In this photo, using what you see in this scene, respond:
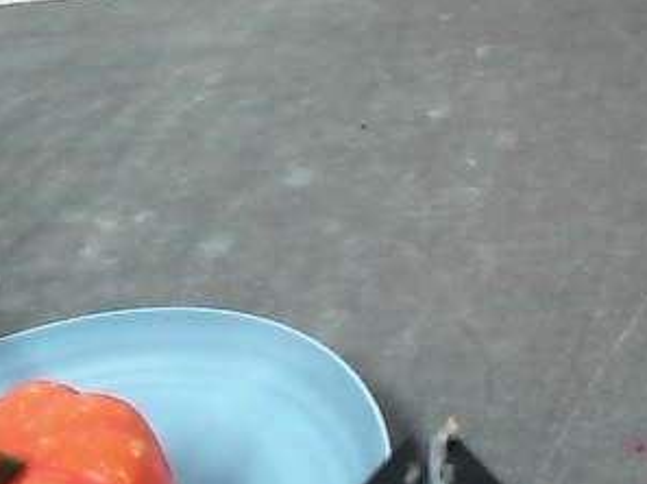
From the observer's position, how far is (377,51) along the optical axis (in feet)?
1.984

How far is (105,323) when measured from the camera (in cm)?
35.9

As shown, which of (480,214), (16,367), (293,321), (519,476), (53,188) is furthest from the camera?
(53,188)

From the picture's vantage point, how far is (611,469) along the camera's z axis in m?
0.280

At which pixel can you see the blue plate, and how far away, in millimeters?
(264,404), 328 millimeters

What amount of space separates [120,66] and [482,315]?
38.8 centimetres

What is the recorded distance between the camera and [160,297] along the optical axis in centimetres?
41.1

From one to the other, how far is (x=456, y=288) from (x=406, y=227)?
54 millimetres

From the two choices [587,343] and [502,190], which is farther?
[502,190]

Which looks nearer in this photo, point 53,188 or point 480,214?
point 480,214

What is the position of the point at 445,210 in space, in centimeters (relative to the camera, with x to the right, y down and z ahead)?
(5.3, -1.4, 42.6)

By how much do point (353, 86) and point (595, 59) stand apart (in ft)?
0.449

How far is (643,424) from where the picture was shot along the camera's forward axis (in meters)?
0.292

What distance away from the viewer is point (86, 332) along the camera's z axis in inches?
14.13

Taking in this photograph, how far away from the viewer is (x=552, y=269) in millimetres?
371

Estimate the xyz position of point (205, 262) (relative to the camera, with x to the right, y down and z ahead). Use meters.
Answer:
(-0.050, 0.009, 0.428)

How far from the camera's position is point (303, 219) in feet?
1.454

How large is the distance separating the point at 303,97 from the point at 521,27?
145mm
